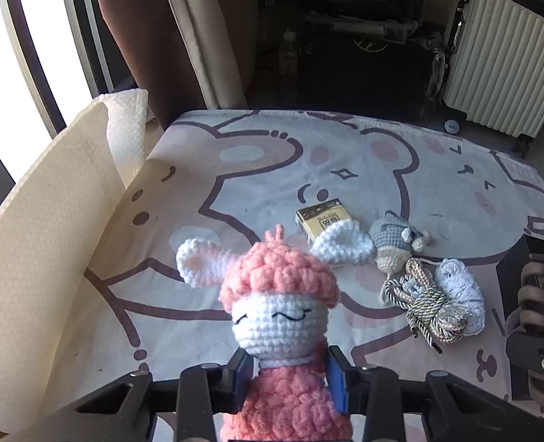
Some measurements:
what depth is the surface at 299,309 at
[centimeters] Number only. 12.3
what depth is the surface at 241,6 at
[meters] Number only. 0.605
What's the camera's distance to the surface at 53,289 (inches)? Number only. 11.6
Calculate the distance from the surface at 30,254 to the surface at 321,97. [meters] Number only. 0.742
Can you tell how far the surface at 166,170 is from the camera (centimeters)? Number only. 46.6
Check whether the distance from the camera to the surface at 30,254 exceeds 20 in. No
